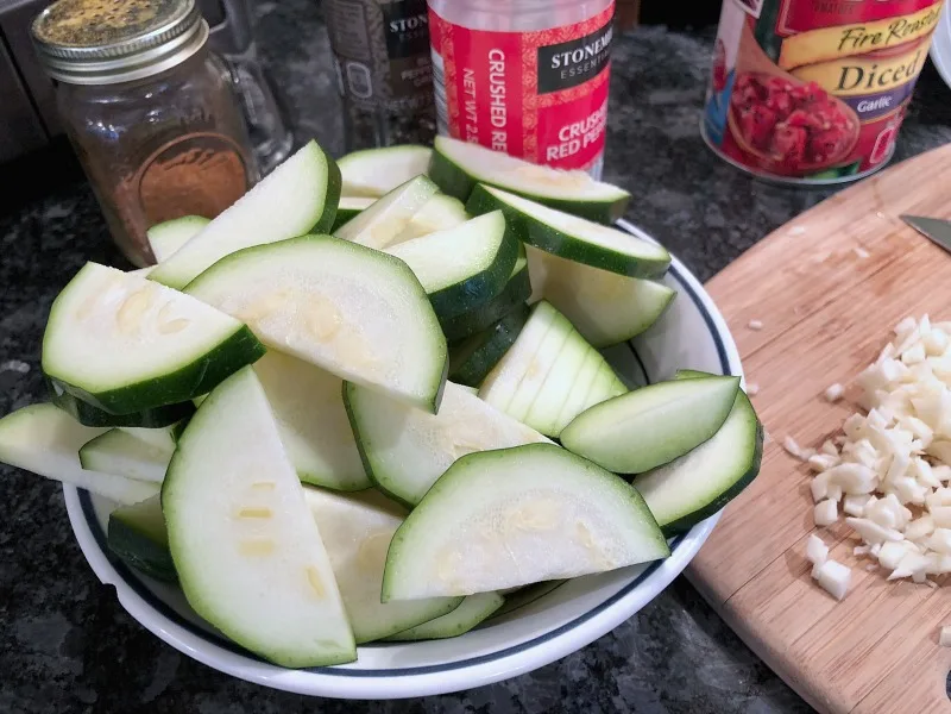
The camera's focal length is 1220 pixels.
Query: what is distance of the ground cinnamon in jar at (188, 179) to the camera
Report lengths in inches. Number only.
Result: 19.7
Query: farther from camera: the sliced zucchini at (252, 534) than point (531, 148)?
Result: No.
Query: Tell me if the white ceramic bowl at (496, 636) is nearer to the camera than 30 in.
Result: Yes.
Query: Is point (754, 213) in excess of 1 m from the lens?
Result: No.
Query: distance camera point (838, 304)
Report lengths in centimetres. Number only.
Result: 50.9
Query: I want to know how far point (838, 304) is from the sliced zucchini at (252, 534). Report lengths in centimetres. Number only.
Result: 28.9
